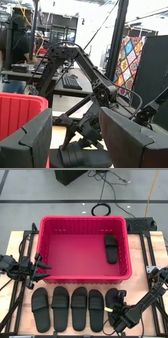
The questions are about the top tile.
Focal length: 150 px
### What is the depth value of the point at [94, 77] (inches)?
21

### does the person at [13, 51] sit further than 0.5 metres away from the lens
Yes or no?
Yes

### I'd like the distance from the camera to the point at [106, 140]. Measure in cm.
10

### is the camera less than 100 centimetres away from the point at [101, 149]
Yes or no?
Yes

